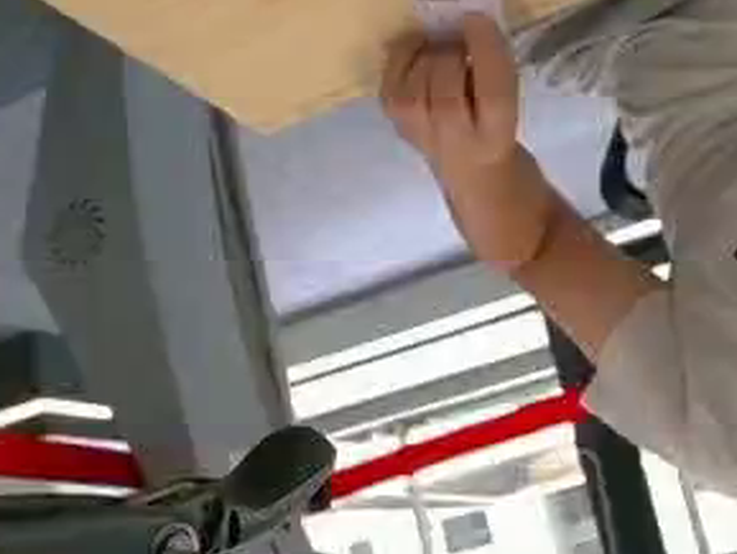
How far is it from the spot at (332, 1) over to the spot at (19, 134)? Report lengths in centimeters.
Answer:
185.4 centimeters
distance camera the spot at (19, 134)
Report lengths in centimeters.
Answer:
237.2 centimeters
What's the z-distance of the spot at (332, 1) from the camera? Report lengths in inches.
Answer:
26.1 inches
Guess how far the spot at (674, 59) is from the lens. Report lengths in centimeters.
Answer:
96.9 centimeters
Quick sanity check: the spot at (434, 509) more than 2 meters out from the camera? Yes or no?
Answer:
yes
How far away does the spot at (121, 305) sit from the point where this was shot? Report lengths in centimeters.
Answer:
144.8 centimeters
